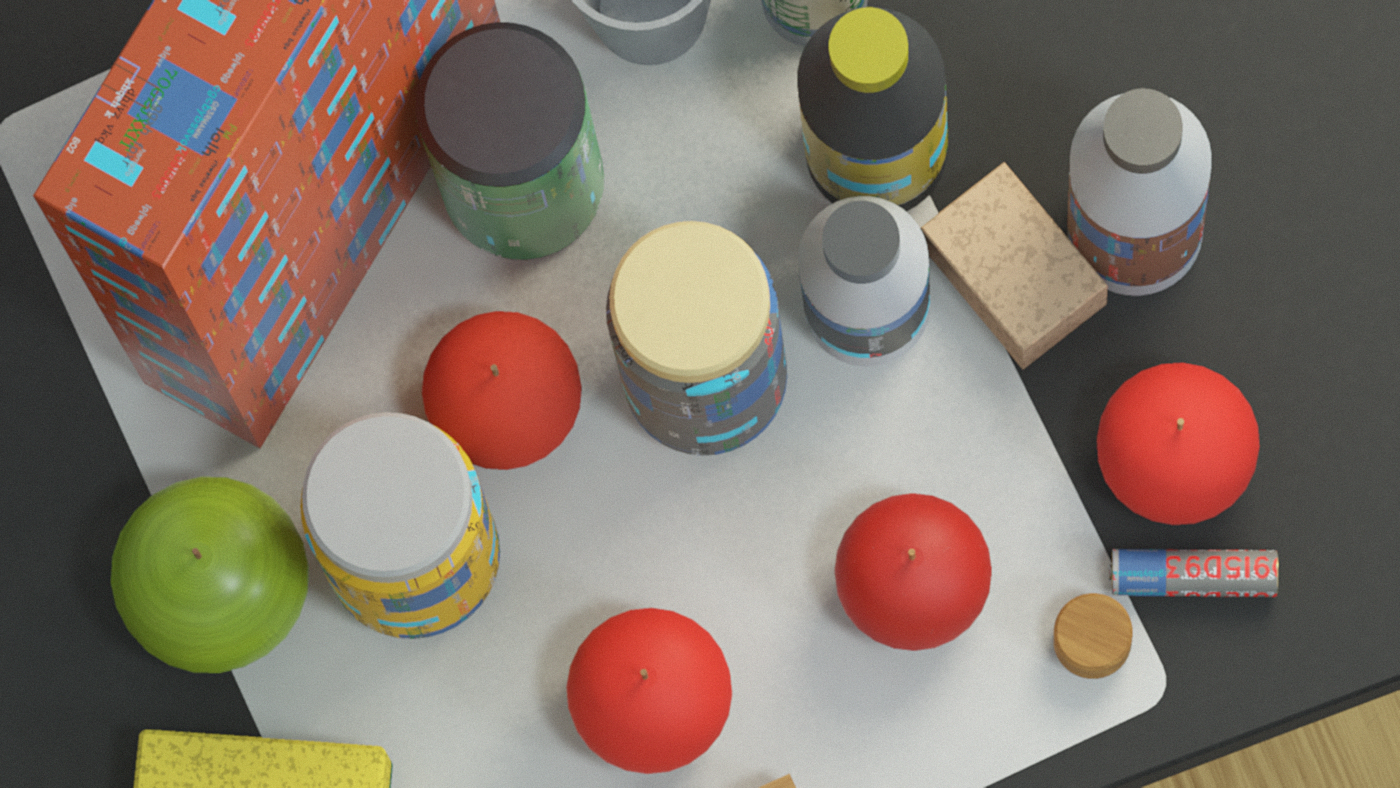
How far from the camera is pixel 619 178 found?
249.9 cm

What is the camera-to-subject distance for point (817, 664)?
8.036ft

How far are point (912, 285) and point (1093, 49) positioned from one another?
159 mm

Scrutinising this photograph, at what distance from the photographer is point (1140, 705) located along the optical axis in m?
2.439

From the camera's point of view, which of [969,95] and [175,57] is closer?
[175,57]

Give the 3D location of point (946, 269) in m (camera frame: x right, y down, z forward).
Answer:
(0.098, -0.050, 2.468)

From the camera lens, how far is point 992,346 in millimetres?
2475

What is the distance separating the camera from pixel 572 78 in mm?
2383

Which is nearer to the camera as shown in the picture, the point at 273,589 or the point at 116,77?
the point at 116,77

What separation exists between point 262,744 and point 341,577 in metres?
0.093

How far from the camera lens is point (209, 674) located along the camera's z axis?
246.1 centimetres

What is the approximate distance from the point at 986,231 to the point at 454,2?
0.234 metres

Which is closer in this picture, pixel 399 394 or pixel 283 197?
pixel 283 197

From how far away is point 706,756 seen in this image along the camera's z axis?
244.3 cm

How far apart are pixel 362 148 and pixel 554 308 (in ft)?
0.471

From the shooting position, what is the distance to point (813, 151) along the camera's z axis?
7.996ft

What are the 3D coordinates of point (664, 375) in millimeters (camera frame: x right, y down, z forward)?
(-13, -7, 2348)
